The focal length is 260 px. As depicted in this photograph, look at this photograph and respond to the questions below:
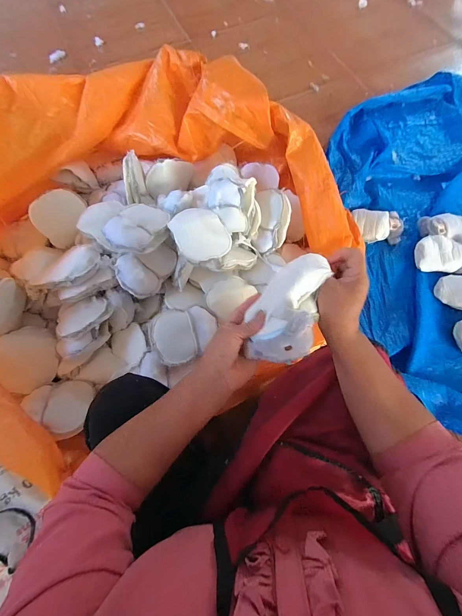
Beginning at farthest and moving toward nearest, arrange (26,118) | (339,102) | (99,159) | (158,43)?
(158,43) > (339,102) > (99,159) > (26,118)

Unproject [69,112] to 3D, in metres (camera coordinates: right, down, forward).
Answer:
(-0.504, -0.606, 0.797)

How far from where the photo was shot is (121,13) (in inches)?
52.35

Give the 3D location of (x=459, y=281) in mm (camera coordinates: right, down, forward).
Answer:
(717, -83, 818)

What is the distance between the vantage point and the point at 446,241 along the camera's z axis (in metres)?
0.862

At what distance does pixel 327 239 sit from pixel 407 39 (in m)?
1.257

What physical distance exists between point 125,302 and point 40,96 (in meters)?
0.674

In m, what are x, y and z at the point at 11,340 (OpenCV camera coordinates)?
(-0.579, 0.085, 0.659)

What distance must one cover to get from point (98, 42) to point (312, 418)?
1.895 meters

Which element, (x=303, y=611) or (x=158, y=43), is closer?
(x=303, y=611)

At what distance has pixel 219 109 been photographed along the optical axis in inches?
27.67

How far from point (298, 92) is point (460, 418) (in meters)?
1.388

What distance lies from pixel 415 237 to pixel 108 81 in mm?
1114

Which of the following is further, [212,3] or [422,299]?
[212,3]

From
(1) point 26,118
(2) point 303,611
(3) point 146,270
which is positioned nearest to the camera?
(2) point 303,611

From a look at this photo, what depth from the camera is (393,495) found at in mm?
318

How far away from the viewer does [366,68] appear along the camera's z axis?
4.096 feet

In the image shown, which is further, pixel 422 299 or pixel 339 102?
pixel 339 102

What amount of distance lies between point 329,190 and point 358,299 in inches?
18.60

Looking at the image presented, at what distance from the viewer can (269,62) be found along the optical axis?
122.9 centimetres

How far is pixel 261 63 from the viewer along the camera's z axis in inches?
48.76

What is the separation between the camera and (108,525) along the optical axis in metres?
0.250

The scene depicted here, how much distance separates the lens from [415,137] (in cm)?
107.0
